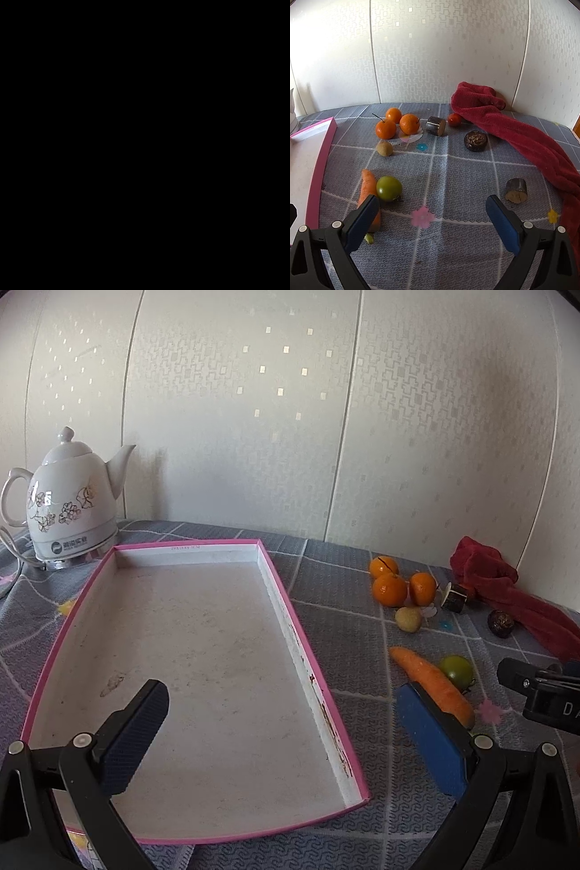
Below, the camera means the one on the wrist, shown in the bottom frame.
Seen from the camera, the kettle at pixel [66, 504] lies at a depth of 259 millimetres.
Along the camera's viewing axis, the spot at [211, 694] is 172 millimetres out.
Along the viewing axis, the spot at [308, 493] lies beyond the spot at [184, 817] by 326 millimetres.
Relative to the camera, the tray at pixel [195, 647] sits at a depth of 209 millimetres.
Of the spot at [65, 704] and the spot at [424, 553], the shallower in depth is the spot at [65, 704].
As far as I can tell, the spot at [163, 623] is 227 millimetres from the camera.
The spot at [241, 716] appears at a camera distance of 161 millimetres.
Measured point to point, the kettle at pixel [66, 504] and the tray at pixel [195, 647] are 269 millimetres apart.
